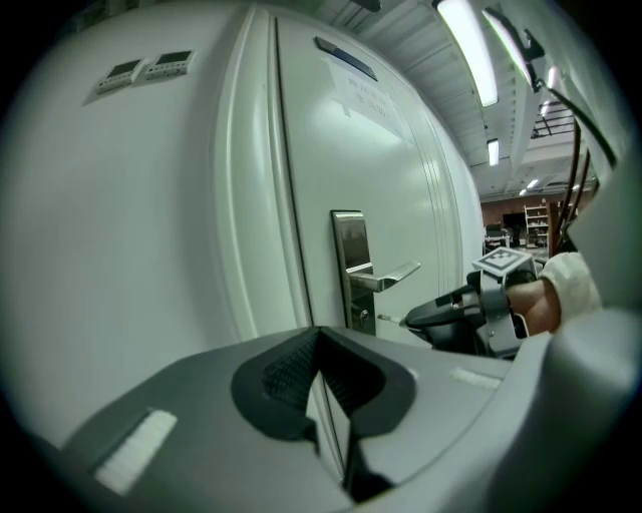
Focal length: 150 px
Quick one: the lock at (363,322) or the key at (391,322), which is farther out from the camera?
The key.
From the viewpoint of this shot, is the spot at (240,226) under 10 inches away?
Yes.
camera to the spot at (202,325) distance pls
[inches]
~5.7 inches.
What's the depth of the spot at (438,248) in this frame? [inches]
~20.1 inches.
